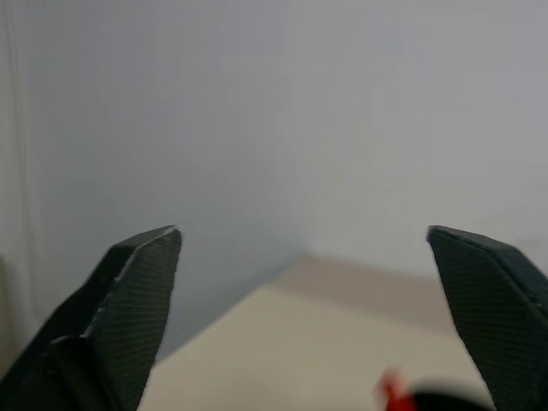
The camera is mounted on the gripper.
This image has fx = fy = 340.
What depth would a depth sensor at the camera report for the spot at (68, 174)?
1: 201 mm
2: 858 mm
3: 416 mm
=> 2: 858 mm
What depth would a depth sensor at the camera report for the spot at (515, 390)?
1: 104 mm
2: 65 mm
3: 165 mm
=> 2: 65 mm
What depth would a depth sensor at the camera report for the spot at (128, 26)?
1: 377 mm
2: 3064 mm
3: 1524 mm
4: 758 mm
=> 4: 758 mm
What depth would a depth sensor at the camera report for the spot at (186, 106)?
1: 765 mm
2: 532 mm
3: 1101 mm
4: 370 mm
=> 1: 765 mm
What depth would a depth sensor at the camera report for the spot at (107, 64)?
1: 3219 mm
2: 384 mm
3: 780 mm
4: 1584 mm
=> 3: 780 mm
What depth would a depth sensor at the camera report for the spot at (485, 304)?
1: 34 mm
2: 74 mm
3: 50 mm
=> 2: 74 mm
